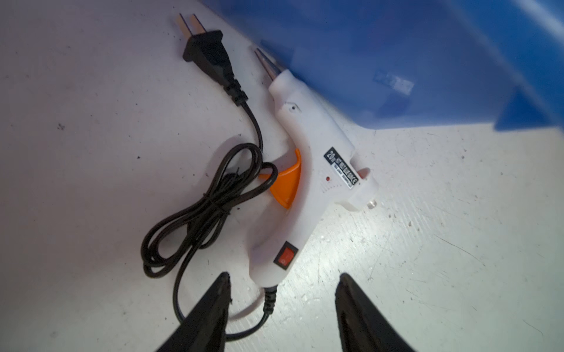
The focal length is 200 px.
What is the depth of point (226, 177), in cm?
13.3
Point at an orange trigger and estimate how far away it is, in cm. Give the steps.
Pixel: (285, 187)
Edges: (278, 201), (299, 151)
Span in the image = √((299 - 278)² + (201 - 151)²) = 54 px
Actual span ≈ 3.6 cm
Distance from the camera = focal length · actual span / span in the image = 200 · 3.6 / 54 = 13.3 cm
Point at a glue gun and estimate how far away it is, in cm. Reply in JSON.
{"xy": [322, 181], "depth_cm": 13.2}
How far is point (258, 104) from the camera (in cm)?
14.5
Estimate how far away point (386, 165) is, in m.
0.16
